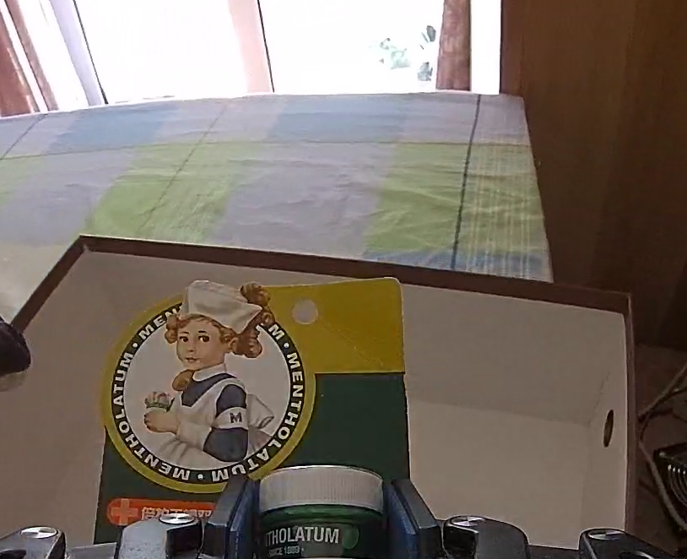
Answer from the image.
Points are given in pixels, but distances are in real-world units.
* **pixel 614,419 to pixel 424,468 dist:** 5.1 in.
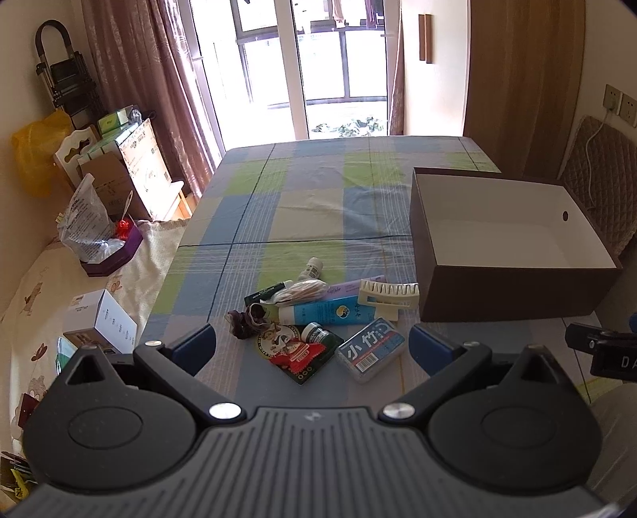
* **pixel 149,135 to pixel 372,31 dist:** 72.8 in.
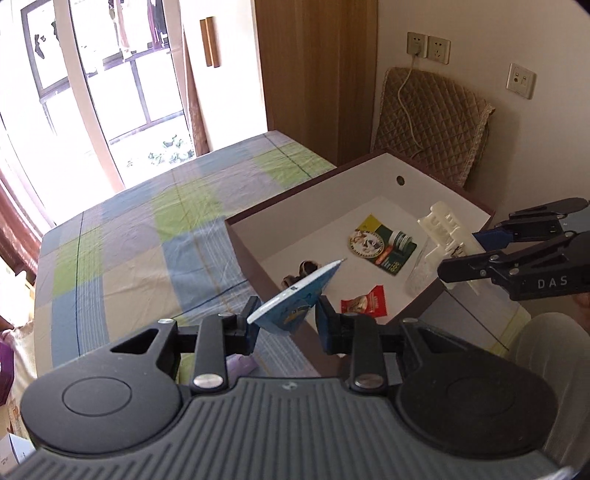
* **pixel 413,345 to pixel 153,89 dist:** 132.8 in.
